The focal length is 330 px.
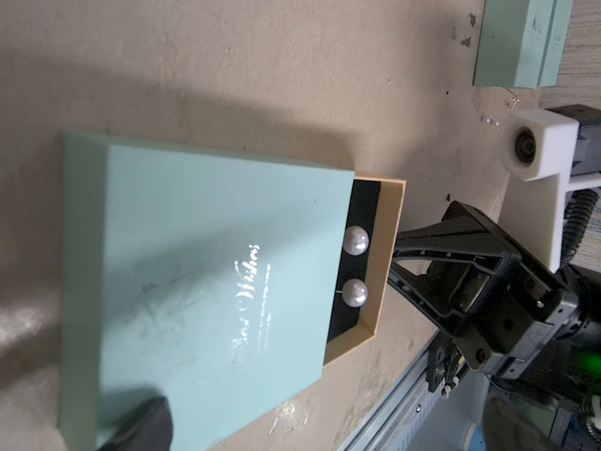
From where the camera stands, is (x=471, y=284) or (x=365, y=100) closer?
(x=365, y=100)

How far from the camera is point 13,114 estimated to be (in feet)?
0.285

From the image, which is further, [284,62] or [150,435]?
[284,62]

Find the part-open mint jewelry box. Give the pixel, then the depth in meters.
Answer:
(198, 261), 0.092 meters

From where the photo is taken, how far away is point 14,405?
0.336 feet

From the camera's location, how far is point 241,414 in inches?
4.64

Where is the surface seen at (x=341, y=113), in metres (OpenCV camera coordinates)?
(0.022, -0.054, 0.168)

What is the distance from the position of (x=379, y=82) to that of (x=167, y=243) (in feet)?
0.487

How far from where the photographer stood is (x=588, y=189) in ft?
0.599

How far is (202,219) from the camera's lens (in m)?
0.090

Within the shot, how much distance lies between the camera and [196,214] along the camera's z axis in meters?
0.089

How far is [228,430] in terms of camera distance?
11.5 cm

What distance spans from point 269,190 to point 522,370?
0.200 metres

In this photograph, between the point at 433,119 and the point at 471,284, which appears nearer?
the point at 471,284

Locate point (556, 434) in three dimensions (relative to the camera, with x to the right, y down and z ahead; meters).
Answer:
(0.522, 0.398, 0.635)

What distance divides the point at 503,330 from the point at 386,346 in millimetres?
104

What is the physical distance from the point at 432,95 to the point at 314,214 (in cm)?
16.7

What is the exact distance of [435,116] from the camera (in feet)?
0.788
